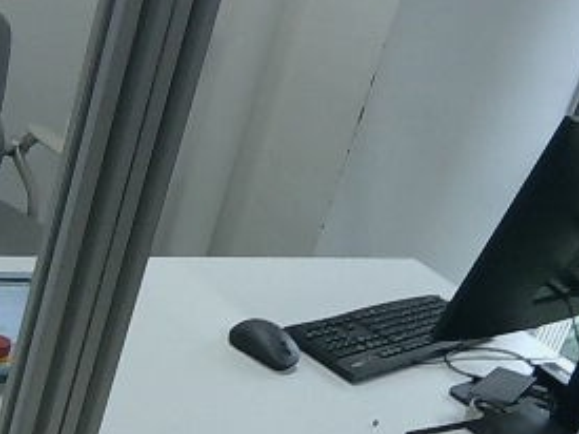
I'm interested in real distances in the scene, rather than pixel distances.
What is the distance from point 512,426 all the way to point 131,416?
0.505m

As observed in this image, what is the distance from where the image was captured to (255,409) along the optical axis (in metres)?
1.199

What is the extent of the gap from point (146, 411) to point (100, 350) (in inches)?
20.18

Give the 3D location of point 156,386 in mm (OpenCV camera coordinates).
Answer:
(-162, 206, 1182)

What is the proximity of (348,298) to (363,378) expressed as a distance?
29.4cm

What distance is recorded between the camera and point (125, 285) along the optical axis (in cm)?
61.5

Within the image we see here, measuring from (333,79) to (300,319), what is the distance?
120.3cm

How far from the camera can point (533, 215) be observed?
1180 mm

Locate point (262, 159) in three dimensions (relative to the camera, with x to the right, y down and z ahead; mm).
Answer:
(-76, -160, 2773)

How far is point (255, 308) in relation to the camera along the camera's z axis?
59.06 inches

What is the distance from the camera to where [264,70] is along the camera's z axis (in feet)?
9.083

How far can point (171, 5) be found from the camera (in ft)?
1.824

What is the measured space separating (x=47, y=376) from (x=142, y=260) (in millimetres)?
94

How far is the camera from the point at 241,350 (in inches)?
52.86

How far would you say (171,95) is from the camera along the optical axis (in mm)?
579

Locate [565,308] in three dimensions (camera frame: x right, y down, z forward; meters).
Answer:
(0.406, 0.135, 1.429)

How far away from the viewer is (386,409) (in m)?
1.309

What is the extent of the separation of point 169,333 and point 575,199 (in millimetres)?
561
